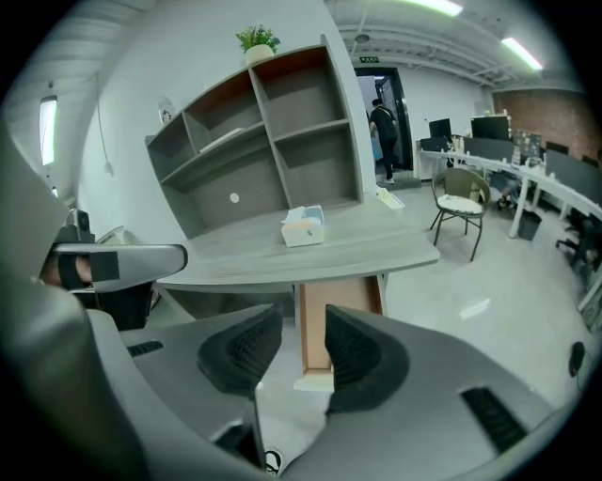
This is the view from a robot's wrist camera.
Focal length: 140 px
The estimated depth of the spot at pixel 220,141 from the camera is 39.7cm.
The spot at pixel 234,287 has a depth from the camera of 27.4cm.
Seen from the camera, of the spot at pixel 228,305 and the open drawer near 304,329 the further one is the spot at pixel 228,305.
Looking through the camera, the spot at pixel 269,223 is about 52.3cm away.
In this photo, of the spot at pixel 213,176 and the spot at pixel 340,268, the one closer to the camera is the spot at pixel 340,268.
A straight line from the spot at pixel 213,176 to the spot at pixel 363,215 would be 67.6cm long.
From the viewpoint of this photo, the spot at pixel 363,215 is 37.8cm away.
